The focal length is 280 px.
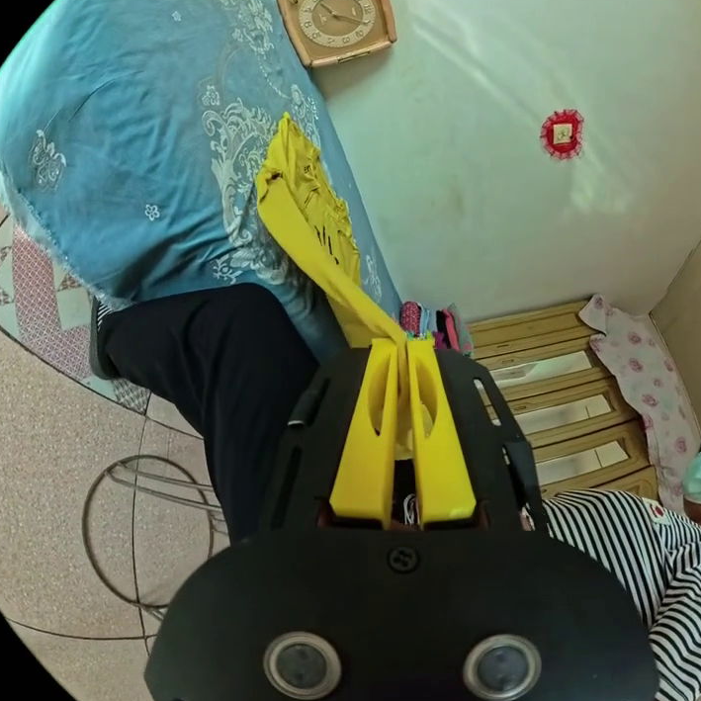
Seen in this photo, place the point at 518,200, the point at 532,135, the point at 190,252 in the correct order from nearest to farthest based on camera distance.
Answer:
1. the point at 190,252
2. the point at 532,135
3. the point at 518,200

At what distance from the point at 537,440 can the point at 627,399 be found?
0.91 meters

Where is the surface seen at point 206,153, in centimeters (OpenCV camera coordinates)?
(-27.1, -33.8, 38.9)

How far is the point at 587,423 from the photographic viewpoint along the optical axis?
174.1 centimetres

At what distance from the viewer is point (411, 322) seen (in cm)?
202.2

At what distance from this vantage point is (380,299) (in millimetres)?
1634

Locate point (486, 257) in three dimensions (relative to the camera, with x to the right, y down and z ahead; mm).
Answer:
(1049, -740, 1920)

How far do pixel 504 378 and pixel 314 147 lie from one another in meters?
2.29

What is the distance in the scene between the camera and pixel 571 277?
1.99 meters

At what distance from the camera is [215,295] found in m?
0.47

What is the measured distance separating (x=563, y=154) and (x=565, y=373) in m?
1.85

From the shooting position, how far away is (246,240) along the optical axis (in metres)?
0.48

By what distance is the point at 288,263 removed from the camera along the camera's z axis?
1.967ft

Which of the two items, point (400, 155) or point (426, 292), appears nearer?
point (400, 155)

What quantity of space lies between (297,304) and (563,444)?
2346 mm

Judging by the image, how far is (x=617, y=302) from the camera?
218.5 centimetres

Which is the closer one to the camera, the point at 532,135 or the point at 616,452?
the point at 532,135

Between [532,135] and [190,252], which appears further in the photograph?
[532,135]

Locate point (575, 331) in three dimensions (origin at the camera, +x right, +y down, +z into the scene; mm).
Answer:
(2175, -186, 2107)

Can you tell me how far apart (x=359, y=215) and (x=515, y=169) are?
3.357 ft

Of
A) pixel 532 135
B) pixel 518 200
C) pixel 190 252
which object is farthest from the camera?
pixel 518 200

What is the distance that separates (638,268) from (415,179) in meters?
2.52

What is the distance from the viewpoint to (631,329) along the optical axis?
1.81 meters
